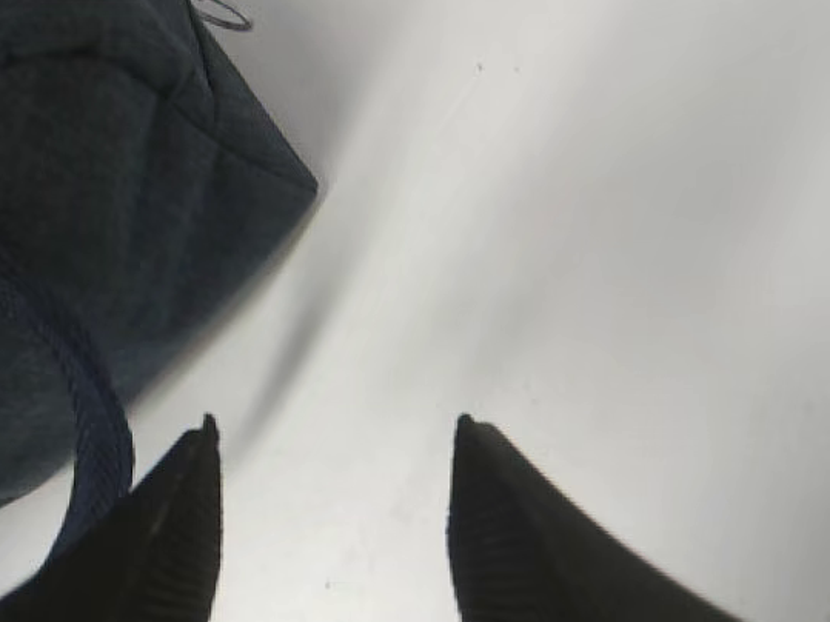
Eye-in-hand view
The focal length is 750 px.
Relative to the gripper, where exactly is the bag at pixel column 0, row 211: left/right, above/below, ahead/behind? left 6.6 cm / up 3.0 cm / forward 5.2 cm
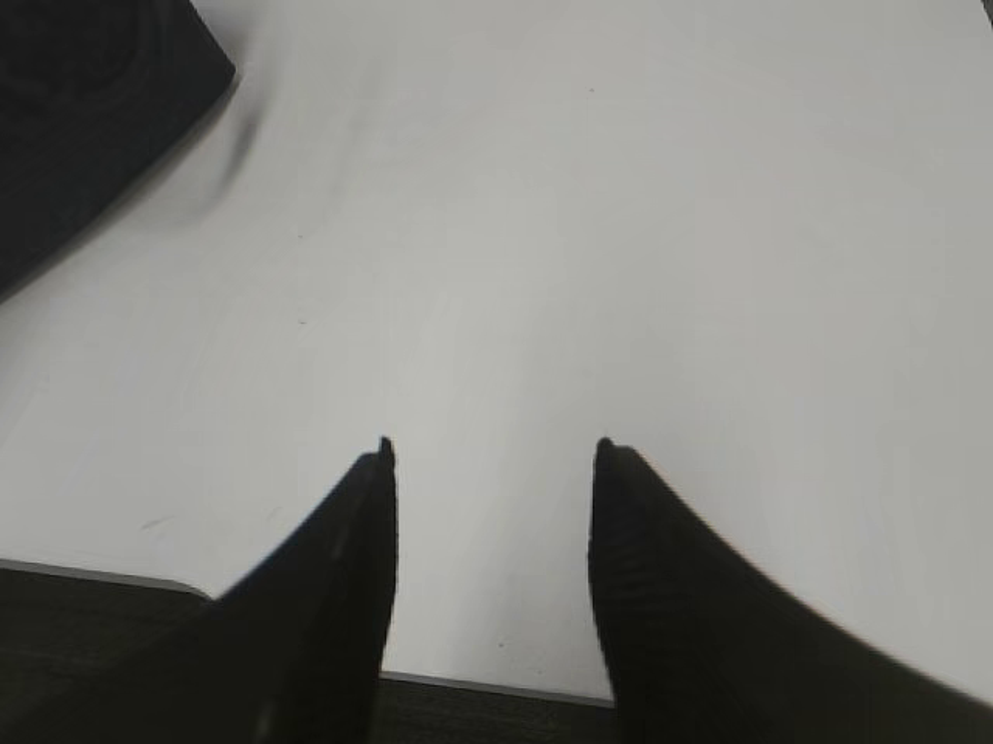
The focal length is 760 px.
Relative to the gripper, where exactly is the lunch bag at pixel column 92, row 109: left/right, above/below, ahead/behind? left 20.1 cm / up 1.9 cm / forward 31.9 cm
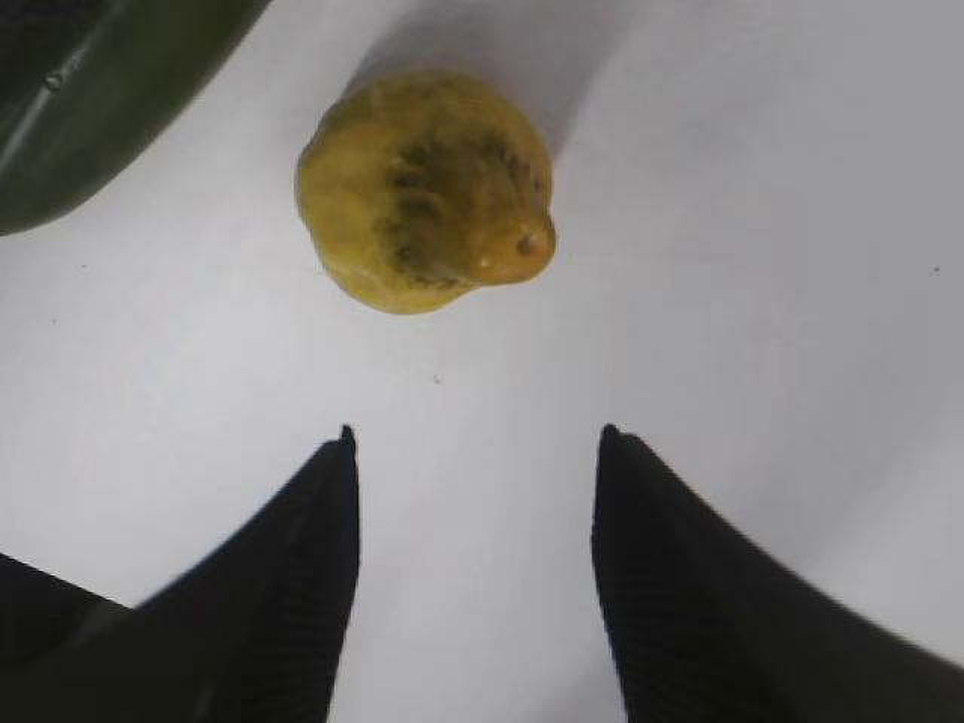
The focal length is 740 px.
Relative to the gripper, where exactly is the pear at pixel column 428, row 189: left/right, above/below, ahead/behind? left 1.1 cm / up 2.8 cm / forward 8.9 cm
